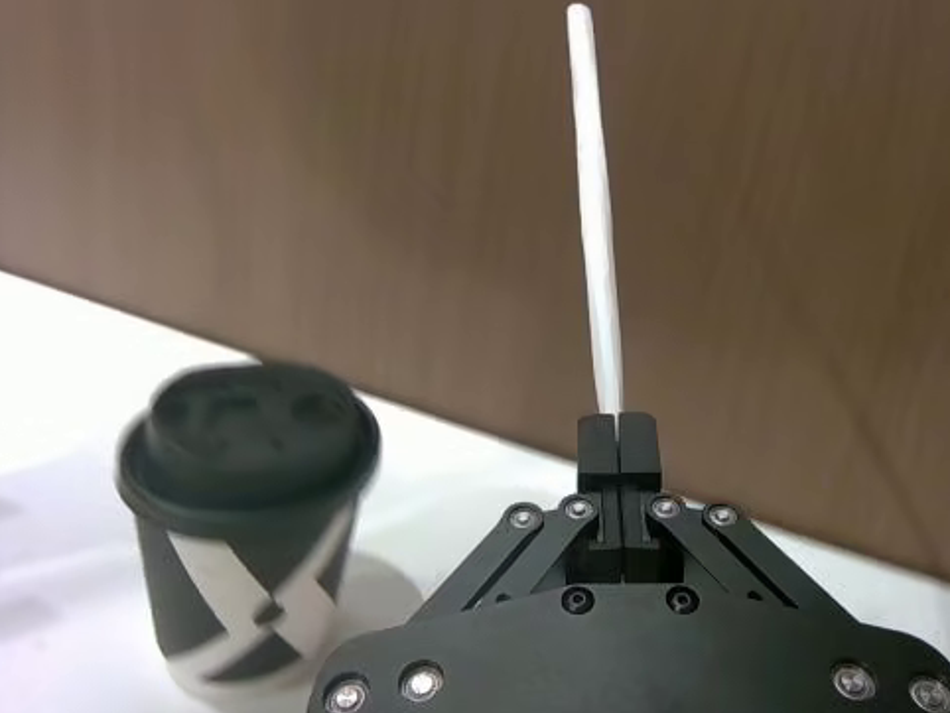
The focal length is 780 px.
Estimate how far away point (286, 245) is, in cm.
49.1
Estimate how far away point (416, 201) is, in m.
0.45
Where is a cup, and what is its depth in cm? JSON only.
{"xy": [249, 459], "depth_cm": 25.4}
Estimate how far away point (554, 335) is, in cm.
45.3
